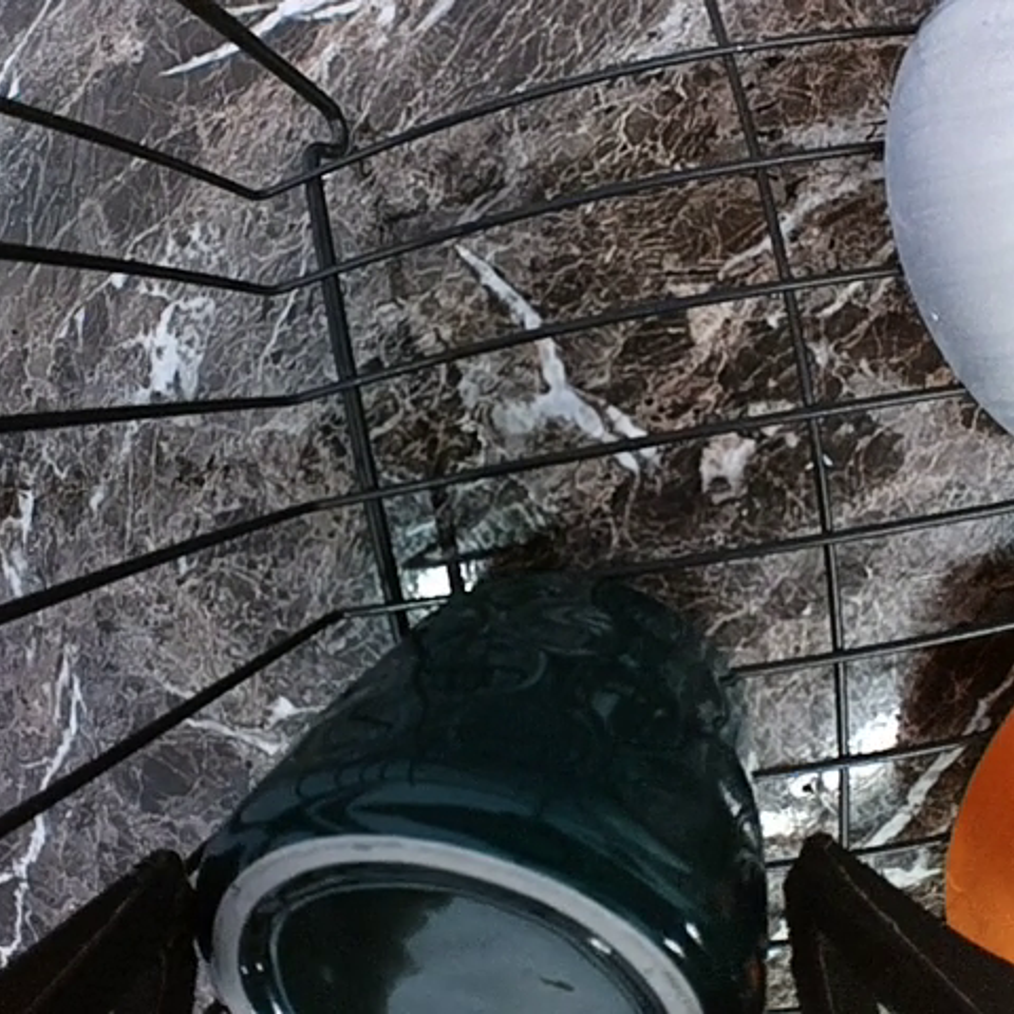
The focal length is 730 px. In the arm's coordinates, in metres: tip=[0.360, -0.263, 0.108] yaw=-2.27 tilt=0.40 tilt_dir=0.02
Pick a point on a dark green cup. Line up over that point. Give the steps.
Dark green cup: pixel (495, 803)
Going straight down, the gripper lands at: (493, 893)
Gap right in the picture: about 0.003 m
Gap up in the picture: about 0.024 m
Picture right, in the arm's axes = (cos(yaw), sin(yaw)) = (cos(-2.27), sin(-2.27)) = (-0.644, -0.765)
Picture up, in the arm's axes = (-sin(yaw), cos(yaw)) = (0.765, -0.644)
Move = gap right * picture right + gap up * picture up = 0.003 * (-0.644, -0.765) + 0.024 * (0.765, -0.644) = (0.016, -0.018) m
New position = tip + move = (0.360, -0.263) + (0.016, -0.018) = (0.376, -0.281) m
Distance to move = sqrt(0.016^2 + (-0.018)^2) = 0.024 m
Lined up before the move (within 0.02 m)? 0.024 >= 0.02, so no
